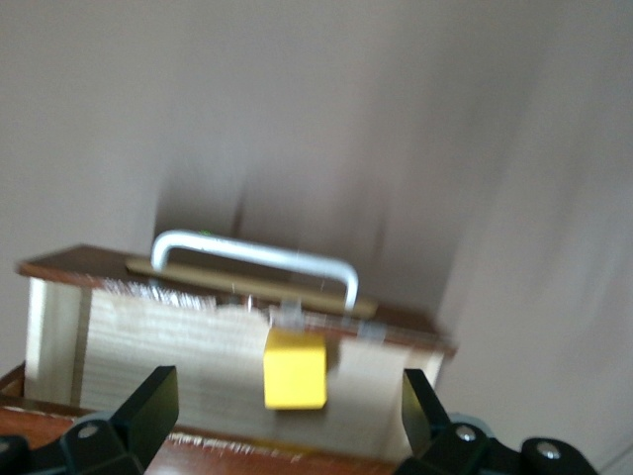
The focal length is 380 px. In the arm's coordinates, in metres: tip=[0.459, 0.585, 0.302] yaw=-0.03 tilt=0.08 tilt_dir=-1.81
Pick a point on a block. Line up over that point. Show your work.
Block: pixel (294, 369)
Where the gripper would land: (311, 240)
Offset right in the image ≈ -0.012 m
Offset up in the image ≈ -0.076 m
Image right, in the arm's axes = (cos(yaw), sin(yaw)) = (cos(-0.03), sin(-0.03)) = (1.000, -0.030)
Image up, in the arm's axes = (-sin(yaw), cos(yaw)) = (0.030, 1.000)
Move = offset right · image right + offset up · image up = -0.012 · (1.000, -0.030) + (-0.076) · (0.030, 1.000) = (-0.014, -0.076) m
New position = tip + move = (0.459, 0.585) + (-0.014, -0.076) = (0.445, 0.509) m
Length of the move = √((-0.014)² + (-0.076)²) = 0.077 m
Already lined up (within 0.02 m)? 0.077 ≥ 0.02, so no
